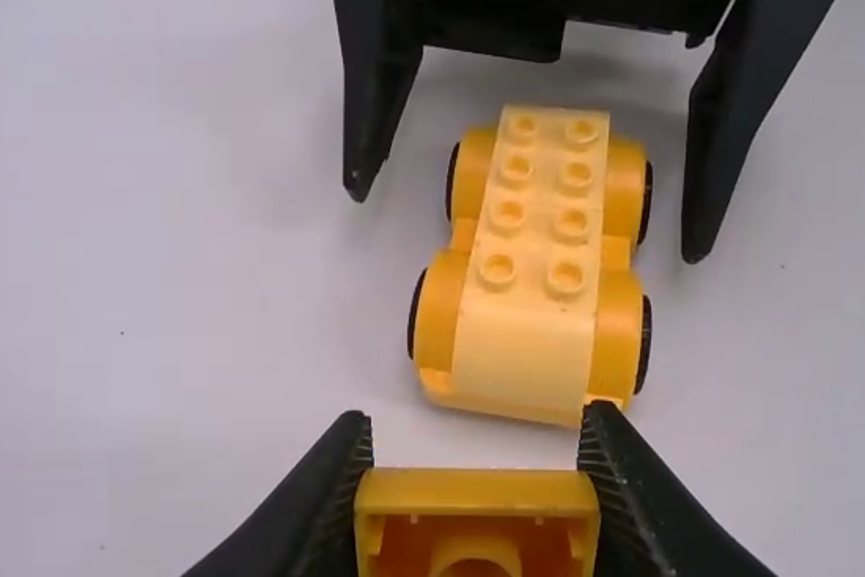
real length of the yellow curved block @ x=530, y=307: 9 centimeters
the yellow curved block @ x=530, y=307 depth value: 14 centimeters
the yellow curved block @ x=530, y=307 aperture needed: 5 centimeters
